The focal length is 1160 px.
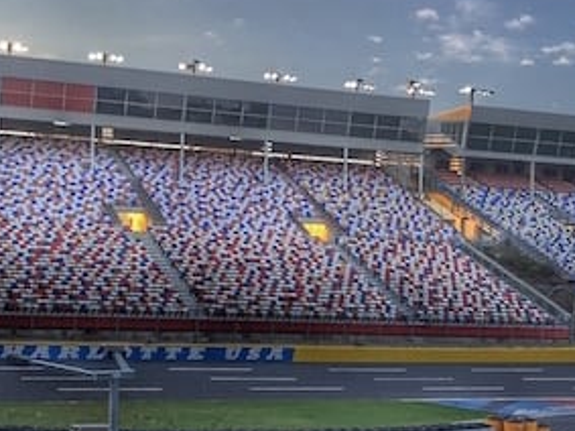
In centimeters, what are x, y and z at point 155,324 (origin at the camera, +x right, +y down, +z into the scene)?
(-535, 440, 4671)

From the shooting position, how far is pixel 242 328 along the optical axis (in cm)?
4821

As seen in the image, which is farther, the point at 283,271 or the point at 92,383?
the point at 283,271

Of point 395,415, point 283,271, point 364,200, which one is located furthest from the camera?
point 364,200

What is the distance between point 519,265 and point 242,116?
17247 millimetres

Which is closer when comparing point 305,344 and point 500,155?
point 305,344

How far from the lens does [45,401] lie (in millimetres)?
33471

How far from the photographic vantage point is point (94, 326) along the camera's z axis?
4538cm

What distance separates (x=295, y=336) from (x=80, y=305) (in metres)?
9.23

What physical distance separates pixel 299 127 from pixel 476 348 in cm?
2202

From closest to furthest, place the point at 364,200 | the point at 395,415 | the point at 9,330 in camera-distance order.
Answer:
the point at 395,415 < the point at 9,330 < the point at 364,200

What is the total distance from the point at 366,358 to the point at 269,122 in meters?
22.4

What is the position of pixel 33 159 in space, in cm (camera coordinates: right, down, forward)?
(-1303, -288, 5926)

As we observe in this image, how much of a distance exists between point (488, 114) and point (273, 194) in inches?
724

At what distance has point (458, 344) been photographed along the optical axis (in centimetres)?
5168

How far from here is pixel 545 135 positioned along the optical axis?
76012 millimetres

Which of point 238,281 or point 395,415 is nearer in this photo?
point 395,415

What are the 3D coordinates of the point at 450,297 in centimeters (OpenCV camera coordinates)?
(752, 384, 5441)

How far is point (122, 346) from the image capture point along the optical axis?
4401cm

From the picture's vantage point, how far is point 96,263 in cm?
4936

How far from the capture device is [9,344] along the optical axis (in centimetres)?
4222

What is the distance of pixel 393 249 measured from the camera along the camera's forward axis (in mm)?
58617

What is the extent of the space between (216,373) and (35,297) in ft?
28.0
